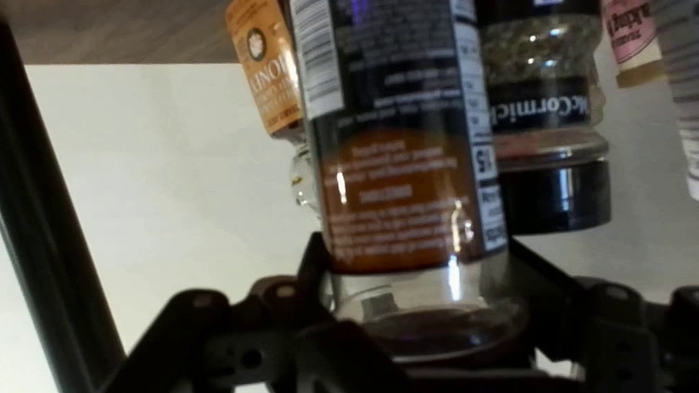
Can you measure the spice bottle seen at (400,136) to the surface at (130,40)?
Answer: 21.6 cm
Determine whether the surface at (340,370) is positioned at a distance of less than 5 cm from the camera. Answer yes or no.
Answer: no
Camera-to-surface at (193,69) range?
Answer: 63.2 cm
What is the depth value of the spice bottle seen at (400,136)?
Answer: 12.0 cm
What's the depth to the surface at (35,111)?
Answer: 21.2 cm
Can you see whether the surface at (500,64) or the surface at (130,40) is farther from the camera?
Answer: the surface at (130,40)
Find the depth of the surface at (674,193).
Answer: 42.3 cm
